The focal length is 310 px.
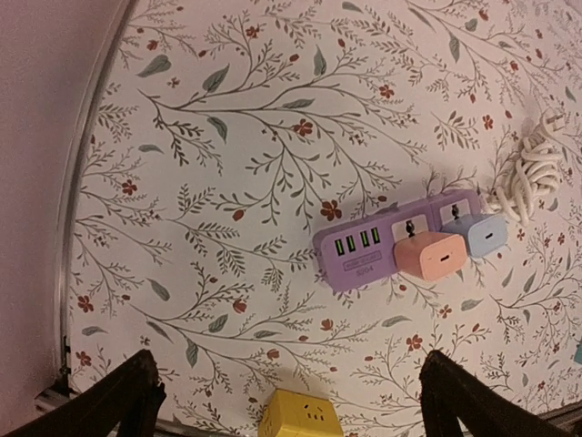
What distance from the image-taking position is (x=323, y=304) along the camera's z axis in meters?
0.27

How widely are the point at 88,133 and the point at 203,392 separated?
0.895ft

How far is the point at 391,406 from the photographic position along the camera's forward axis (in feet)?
0.93

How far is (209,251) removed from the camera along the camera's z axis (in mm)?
259

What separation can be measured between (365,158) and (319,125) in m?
0.05

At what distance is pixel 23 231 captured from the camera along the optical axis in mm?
208

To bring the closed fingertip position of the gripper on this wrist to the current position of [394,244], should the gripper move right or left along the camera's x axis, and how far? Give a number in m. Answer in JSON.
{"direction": "right", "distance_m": 0.086}

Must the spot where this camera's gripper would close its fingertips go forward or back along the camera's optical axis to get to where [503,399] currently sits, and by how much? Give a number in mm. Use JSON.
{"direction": "back", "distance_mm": 35}

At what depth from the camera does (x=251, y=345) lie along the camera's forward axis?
26.5cm

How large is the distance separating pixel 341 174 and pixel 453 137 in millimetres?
129

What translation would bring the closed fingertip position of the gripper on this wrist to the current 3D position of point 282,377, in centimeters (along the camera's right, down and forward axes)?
(-0.6, 10.4, 17.6)

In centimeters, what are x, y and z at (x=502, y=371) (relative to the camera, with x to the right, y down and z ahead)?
(27.6, 20.4, 29.8)

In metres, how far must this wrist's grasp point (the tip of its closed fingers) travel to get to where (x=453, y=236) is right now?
0.17

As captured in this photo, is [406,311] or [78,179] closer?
[78,179]

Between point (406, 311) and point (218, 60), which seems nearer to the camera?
point (218, 60)

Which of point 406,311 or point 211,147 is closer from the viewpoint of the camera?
point 211,147

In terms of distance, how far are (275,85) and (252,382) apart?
27.7 centimetres

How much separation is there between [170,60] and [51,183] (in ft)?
0.54

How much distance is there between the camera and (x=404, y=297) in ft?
0.91

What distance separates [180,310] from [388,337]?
0.20 meters

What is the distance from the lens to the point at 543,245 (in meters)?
0.30

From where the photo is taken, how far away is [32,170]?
21.1 centimetres

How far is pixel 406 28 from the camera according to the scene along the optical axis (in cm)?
27.2

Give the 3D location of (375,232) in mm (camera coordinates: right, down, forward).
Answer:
(70, 15, 242)

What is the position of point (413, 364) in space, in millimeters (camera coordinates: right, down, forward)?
(132, 159, 282)
